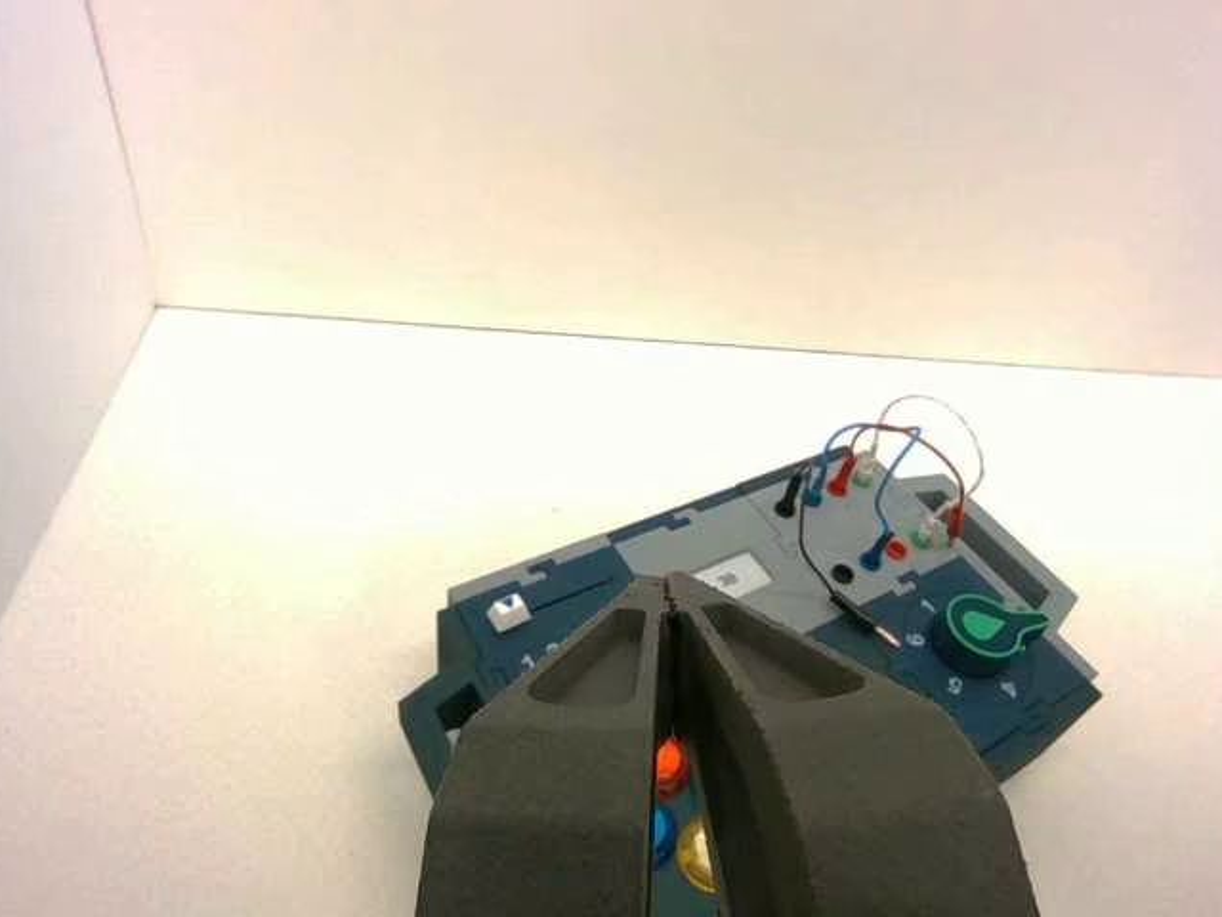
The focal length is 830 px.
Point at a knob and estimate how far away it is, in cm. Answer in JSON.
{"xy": [980, 631], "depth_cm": 44.5}
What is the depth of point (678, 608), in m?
0.119
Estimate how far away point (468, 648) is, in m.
0.424
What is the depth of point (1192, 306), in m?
0.797
